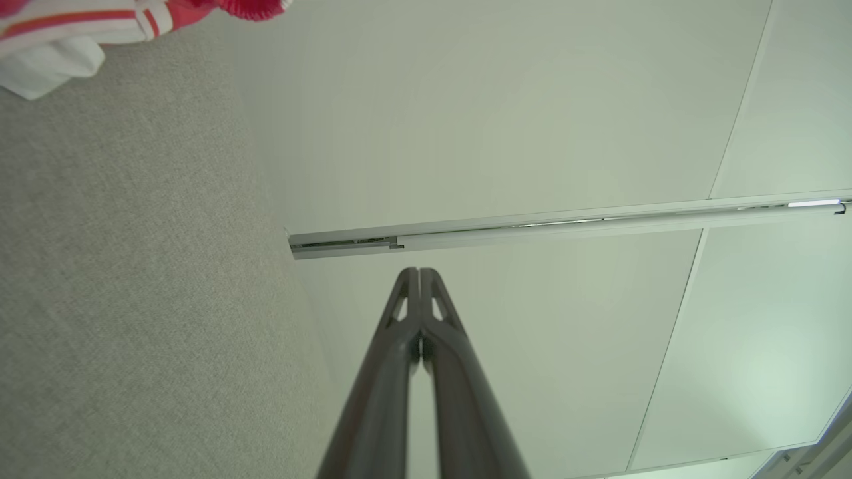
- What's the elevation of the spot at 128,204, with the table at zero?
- 0 millimetres
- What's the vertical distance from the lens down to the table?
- 155 millimetres
